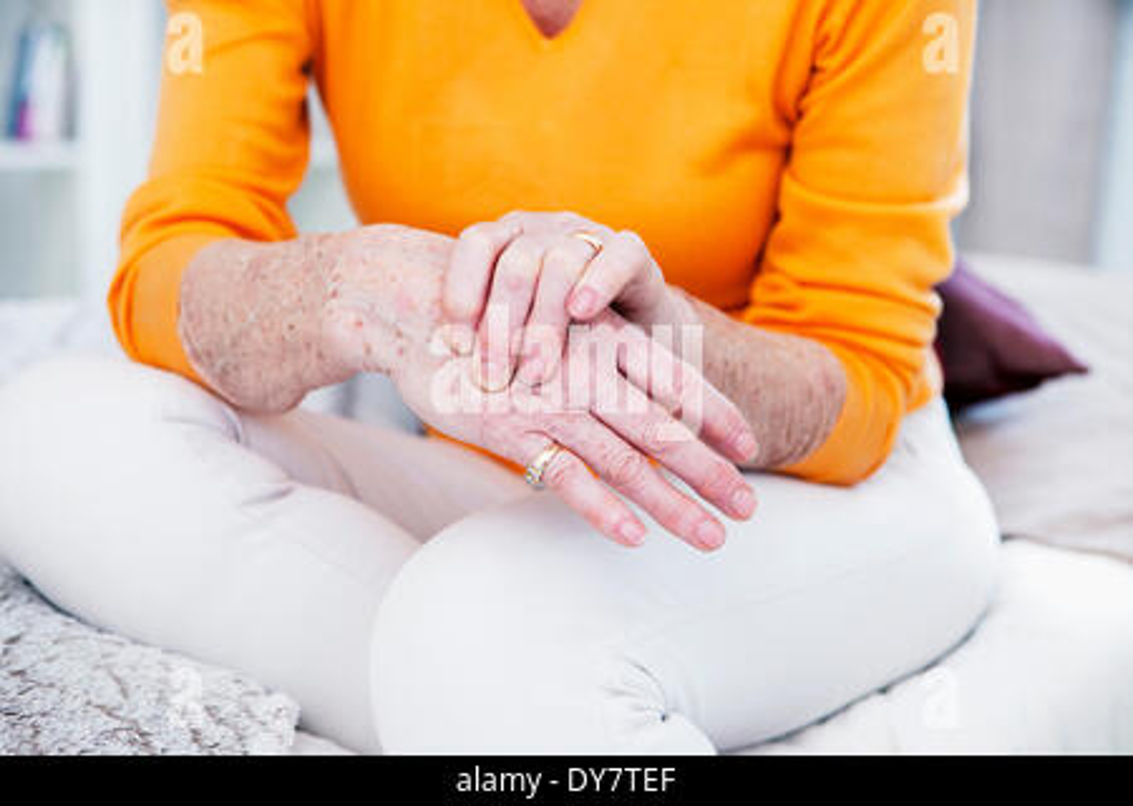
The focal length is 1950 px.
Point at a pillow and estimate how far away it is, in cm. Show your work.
Position in the image: (993, 343)
Edge pixels: (937, 290), (1041, 381)
Apparent span = sqrt((1041 - 937)^2 + (381 - 290)^2) = 138 px
True span: about 12.0 cm
Distance from the camera = focal length * true span / apparent span = 1950 * 12.0 / 138 = 169.6 cm
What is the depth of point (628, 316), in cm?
110.0
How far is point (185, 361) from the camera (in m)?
1.235
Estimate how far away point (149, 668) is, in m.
1.119
